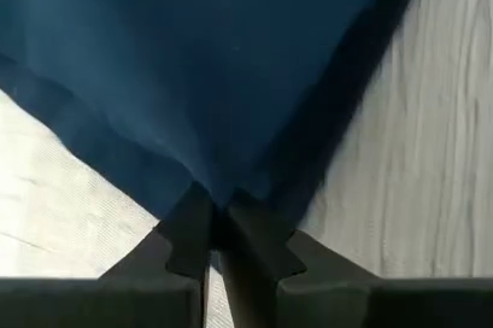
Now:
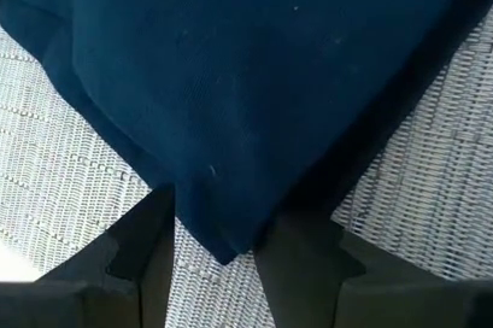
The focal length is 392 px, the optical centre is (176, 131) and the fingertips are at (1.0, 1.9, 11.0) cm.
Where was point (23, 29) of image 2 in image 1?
[34, 101]
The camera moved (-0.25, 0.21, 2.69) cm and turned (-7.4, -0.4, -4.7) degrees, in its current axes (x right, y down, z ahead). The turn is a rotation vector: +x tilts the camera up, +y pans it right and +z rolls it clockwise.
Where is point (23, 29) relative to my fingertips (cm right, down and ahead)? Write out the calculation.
Match in image 1: (34, 101)
Lens distortion: small
Corrected for the turn = (34, 101) rotated by (7.4, 0.4, 4.7) degrees = (39, 38)
Disparity in x = 39 - 23 = 16 px
Pixels from centre = 39 - 176 = -137 px
Depth = (focal length · move right - pixels from centre · move ahead) / disparity = (392 · (-0.25) - (-137) · 2.69) / 16 = (-98 - (-368.53)) / 16 = 270.53 / 16 = 16.9 cm
Right of the camera = (x - centre x) · depth / focal length = (23 - 176) · 16.9 / 392 = -6.6 cm
Down from the camera = (y - centre y) · depth / focal length = (29 - 131) · 16.9 / 392 = -4.4 cm
Offset = (right, down, depth) - fingertips = (-6.6, -4.4, 16.9) - (1.0, 1.9, 11.0) = (-7.6, -6.3, 5.9) cm
Between the fingers? no
